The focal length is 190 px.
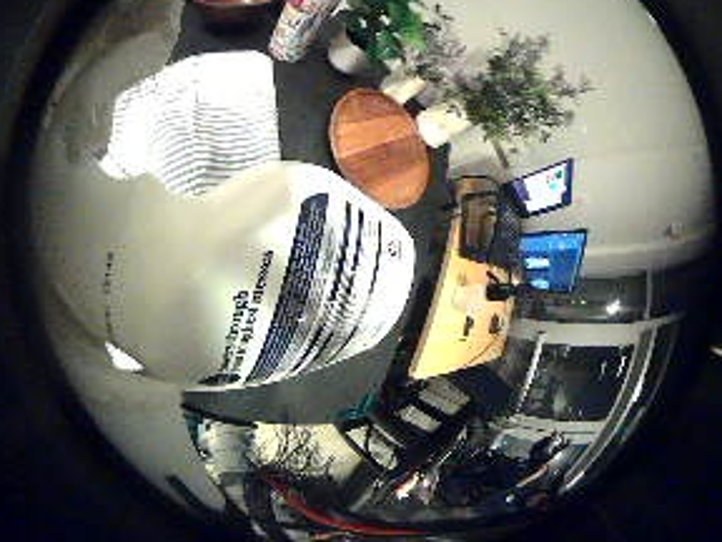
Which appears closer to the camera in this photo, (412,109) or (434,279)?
(412,109)

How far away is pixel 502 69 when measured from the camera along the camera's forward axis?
15.4cm

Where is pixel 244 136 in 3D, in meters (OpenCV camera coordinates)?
(-0.176, -0.179, 0.198)

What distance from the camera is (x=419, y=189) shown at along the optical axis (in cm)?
37.7

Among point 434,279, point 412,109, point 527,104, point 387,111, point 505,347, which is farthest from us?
point 505,347

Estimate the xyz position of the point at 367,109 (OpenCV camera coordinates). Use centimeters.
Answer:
(0.8, -31.1, 27.7)

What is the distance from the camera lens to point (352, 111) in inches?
10.32

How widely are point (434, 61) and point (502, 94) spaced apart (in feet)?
0.47

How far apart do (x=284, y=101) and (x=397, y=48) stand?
0.22 meters

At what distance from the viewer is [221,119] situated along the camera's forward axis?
0.17 meters

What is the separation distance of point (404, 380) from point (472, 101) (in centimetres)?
156.6

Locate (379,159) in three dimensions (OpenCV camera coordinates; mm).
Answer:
(35, -209, 312)

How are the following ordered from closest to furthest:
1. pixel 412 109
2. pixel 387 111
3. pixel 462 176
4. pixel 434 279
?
pixel 387 111
pixel 412 109
pixel 462 176
pixel 434 279

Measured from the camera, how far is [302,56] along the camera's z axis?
19.5 cm

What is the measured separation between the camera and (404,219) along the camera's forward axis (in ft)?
1.36

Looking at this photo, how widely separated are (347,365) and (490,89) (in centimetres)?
61.4

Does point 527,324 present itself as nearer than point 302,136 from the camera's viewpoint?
No

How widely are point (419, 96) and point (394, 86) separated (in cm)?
23.4

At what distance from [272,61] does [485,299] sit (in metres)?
1.15

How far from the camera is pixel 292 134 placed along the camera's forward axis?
250 millimetres

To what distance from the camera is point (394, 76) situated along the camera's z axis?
10.09 inches

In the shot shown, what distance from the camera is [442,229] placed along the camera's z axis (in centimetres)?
102.5

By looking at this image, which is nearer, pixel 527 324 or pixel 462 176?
pixel 462 176
